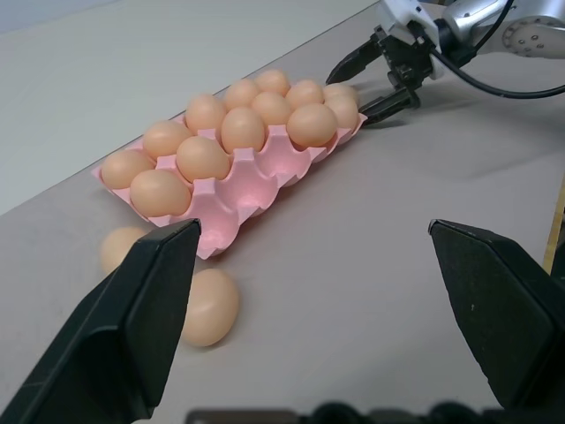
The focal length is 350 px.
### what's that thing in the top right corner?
a robot arm with a black gripper

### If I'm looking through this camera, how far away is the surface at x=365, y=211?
In camera coordinates, the surface at x=365, y=211 has a depth of 301 millimeters.

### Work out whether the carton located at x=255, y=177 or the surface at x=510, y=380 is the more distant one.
In this photo, of the carton located at x=255, y=177 and the surface at x=510, y=380, the more distant one is the carton located at x=255, y=177.

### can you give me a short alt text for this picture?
a robot gripper's view of tan eggs in and beside a pink carton on a grey table, with another robot arm nearby.

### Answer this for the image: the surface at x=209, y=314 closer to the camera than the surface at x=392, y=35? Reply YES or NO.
YES

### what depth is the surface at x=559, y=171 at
Measured from the camera, the surface at x=559, y=171 is 340 millimeters away.

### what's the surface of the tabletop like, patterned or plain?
plain grey, no pattern

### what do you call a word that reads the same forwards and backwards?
it's called a palindrome, like "level".

